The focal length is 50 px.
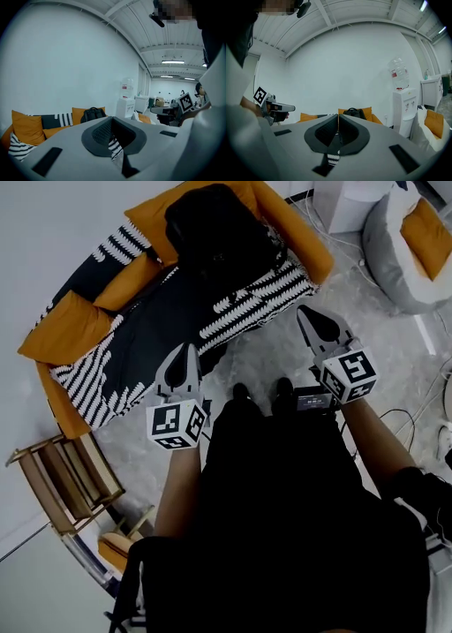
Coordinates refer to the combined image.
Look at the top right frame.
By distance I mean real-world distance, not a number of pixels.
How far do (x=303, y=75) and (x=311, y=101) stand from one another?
70.8cm

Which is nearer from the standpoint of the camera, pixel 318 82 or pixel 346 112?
pixel 346 112

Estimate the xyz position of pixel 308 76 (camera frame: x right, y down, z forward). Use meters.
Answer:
(-0.729, -0.284, 1.149)

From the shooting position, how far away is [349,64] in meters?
0.926

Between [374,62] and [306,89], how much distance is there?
1537mm

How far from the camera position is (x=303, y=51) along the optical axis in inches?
49.84

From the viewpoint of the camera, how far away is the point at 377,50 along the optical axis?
791 millimetres

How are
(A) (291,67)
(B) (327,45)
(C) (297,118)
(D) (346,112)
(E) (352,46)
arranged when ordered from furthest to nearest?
(A) (291,67), (C) (297,118), (B) (327,45), (E) (352,46), (D) (346,112)

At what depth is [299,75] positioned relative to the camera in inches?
48.62

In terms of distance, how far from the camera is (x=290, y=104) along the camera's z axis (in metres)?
1.321

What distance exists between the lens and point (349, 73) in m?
0.925

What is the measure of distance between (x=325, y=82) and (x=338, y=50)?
72.5cm

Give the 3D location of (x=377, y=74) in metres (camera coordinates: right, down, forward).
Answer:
(0.673, -0.247, 0.802)

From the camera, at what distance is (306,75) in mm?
1169

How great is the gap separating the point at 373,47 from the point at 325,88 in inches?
51.43

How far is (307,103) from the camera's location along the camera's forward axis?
1134 millimetres

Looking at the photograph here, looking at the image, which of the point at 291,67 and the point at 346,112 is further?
the point at 291,67
